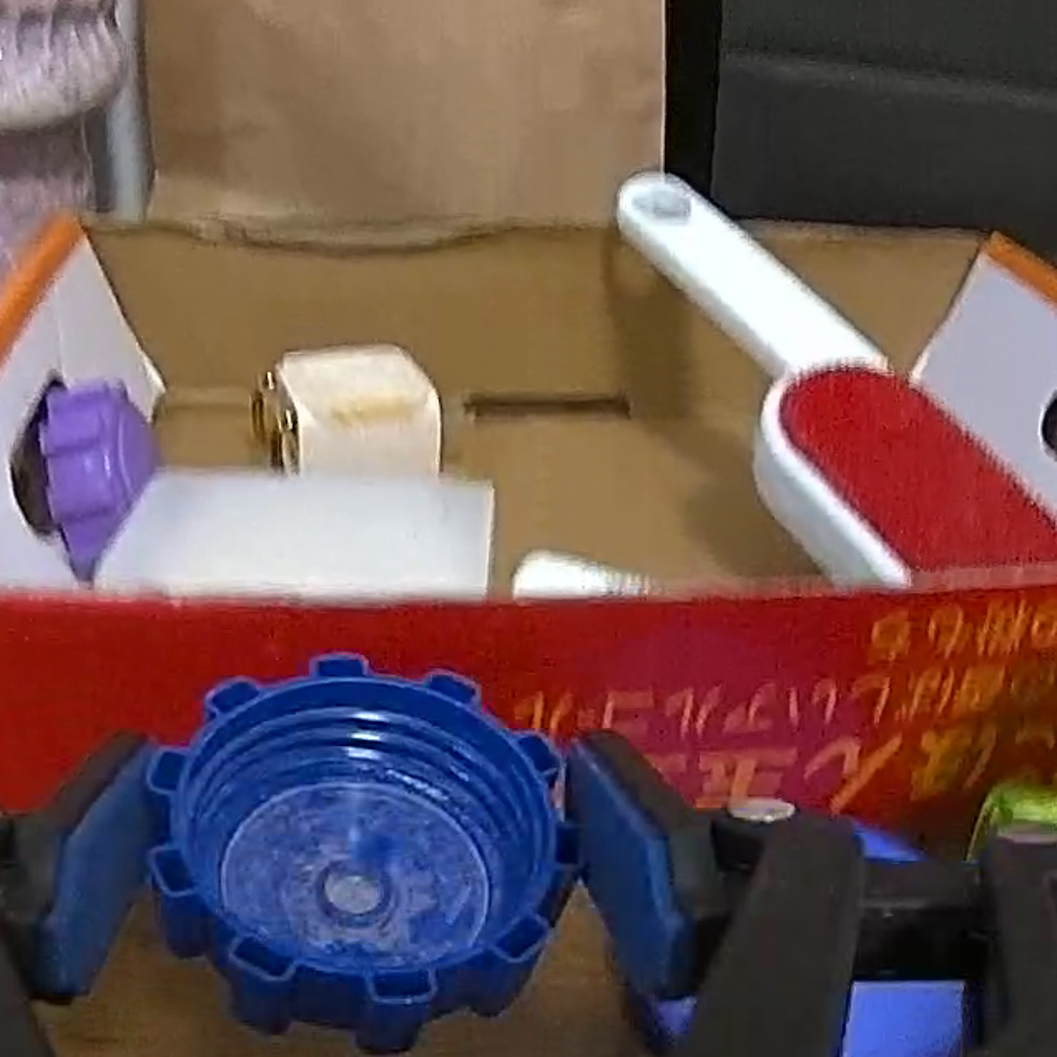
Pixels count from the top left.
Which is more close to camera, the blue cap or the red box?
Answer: The blue cap
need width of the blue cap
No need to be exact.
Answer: About 47 mm
